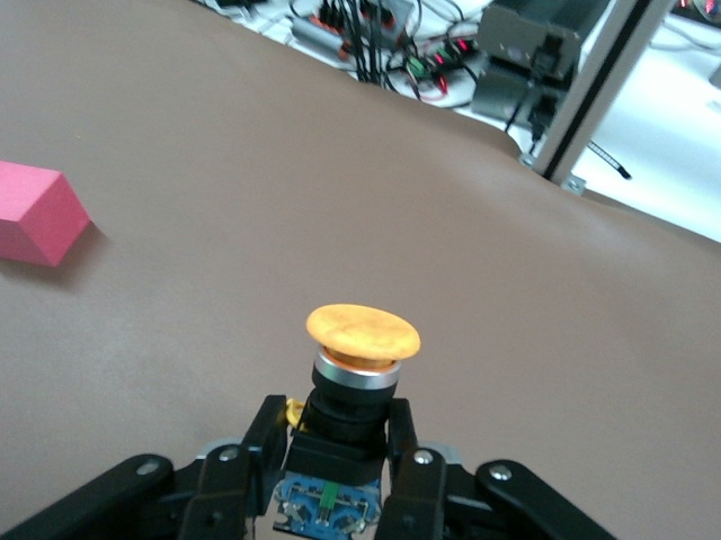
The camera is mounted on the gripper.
1. what is distance of the spot at (194,257) to the camera
Answer in a sentence.
The distance from the camera to the spot at (194,257) is 0.394 meters.
2. is the spot at (513,204) closer than 0.25 meters to the camera
(Y/N)
N
3. Find the distance between the spot at (549,366) and the camera. Answer in a sentence.
In this image, the depth of the spot at (549,366) is roughly 0.358 meters.
